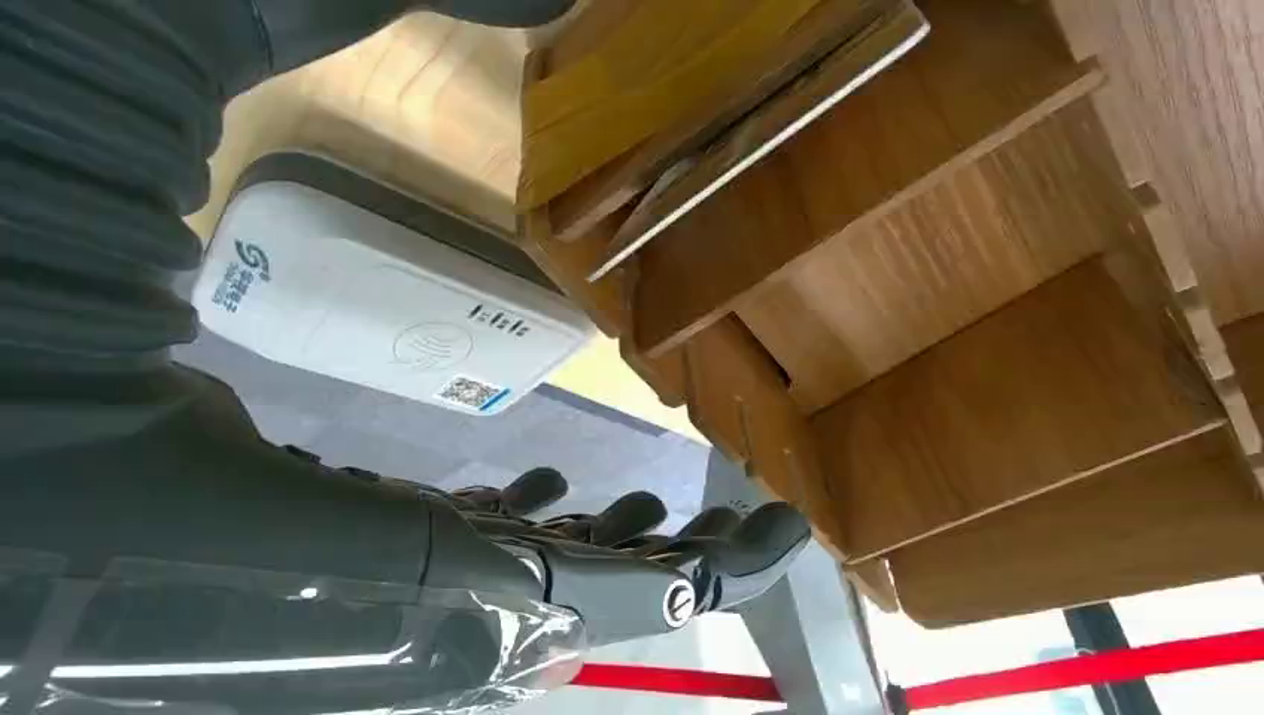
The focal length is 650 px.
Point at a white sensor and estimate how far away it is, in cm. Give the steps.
Location: (389, 316)
Opposite edges: (217, 224), (551, 368)
Apparent size = sqrt((551 - 217)^2 + (368 - 224)^2) = 364 px
Physical size ≈ 12.0 cm
Depth = focal length * physical size / apparent size = 650 * 12.0 / 364 = 21.4 cm
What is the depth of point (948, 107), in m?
0.113
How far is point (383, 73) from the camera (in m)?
0.177
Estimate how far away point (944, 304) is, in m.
0.183
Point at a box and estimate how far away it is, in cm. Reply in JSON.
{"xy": [954, 298], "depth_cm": 18.1}
